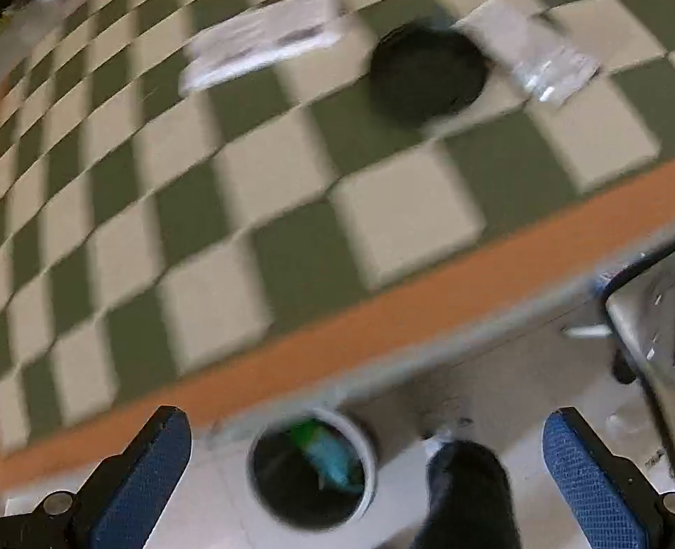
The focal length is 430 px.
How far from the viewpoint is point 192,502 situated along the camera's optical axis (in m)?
0.996

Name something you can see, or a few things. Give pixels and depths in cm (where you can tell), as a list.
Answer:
- trash bin (310, 474)
- clear wrapper (536, 52)
- flat packet (264, 38): 35.3 cm
- round lid (428, 73): 29.6 cm

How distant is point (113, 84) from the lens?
16.25 inches

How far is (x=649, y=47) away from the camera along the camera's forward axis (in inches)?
10.06

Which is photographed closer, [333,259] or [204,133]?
[333,259]

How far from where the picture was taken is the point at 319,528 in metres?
0.677

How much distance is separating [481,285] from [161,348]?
23.7 centimetres

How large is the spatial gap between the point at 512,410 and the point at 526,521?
266 millimetres

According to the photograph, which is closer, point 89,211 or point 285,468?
point 89,211

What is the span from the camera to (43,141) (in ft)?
1.428

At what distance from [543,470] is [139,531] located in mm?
945

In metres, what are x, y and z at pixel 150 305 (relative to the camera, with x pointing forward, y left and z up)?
(0.321, 0.150, -0.023)

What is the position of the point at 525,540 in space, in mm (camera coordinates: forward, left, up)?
(765, -413, -594)

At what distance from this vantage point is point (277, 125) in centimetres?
32.7

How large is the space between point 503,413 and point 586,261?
0.711m

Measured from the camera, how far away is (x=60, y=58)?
1.590ft

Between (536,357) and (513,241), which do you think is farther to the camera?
(536,357)

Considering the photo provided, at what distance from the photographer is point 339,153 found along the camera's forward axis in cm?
30.5
